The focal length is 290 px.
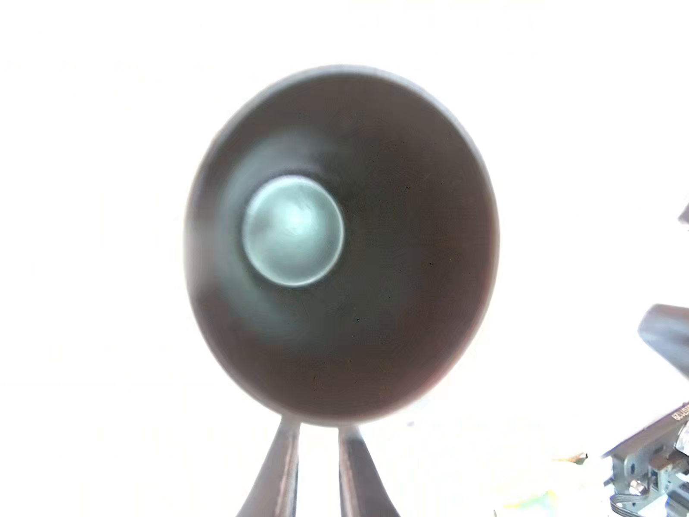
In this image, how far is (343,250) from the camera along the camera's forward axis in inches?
6.87

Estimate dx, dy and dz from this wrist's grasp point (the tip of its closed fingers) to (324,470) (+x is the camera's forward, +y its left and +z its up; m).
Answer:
(0.105, 0.005, -0.086)

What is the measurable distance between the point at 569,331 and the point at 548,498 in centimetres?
14.1

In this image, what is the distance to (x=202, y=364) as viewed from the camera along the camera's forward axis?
16.4 centimetres

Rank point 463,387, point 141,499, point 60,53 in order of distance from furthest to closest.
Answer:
point 463,387
point 141,499
point 60,53

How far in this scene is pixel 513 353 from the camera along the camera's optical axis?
0.243 metres

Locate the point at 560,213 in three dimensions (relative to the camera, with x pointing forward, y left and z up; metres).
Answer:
(0.241, -0.166, 0.033)

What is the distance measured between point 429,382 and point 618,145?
28.0 centimetres

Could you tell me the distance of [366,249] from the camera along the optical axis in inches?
5.96

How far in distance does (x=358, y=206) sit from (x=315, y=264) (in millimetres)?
46

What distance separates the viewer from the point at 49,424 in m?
0.143

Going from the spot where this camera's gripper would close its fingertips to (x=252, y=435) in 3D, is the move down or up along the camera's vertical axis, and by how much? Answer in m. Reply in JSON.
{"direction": "down", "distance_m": 0.055}

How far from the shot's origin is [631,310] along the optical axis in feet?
0.926

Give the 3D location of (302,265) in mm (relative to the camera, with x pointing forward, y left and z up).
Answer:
(175, 27, -4)

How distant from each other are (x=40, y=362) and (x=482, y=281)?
0.695ft

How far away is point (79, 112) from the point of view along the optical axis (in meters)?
0.131

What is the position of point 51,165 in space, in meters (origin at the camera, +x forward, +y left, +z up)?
(0.130, 0.146, 0.043)

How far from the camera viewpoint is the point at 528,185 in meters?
0.227

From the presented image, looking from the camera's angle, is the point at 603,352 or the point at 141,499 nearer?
the point at 141,499

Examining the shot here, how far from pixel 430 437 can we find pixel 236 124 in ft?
0.782

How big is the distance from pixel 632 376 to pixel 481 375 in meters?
0.172

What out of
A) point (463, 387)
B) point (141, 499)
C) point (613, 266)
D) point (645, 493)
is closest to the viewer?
point (141, 499)

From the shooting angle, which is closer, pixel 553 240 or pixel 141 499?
pixel 141 499

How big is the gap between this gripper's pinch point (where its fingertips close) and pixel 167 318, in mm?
110

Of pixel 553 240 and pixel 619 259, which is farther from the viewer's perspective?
pixel 619 259

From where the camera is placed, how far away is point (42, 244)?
0.132 meters

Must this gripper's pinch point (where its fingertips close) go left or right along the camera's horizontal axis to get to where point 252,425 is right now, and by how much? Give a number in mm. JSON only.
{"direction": "left", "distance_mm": 49}
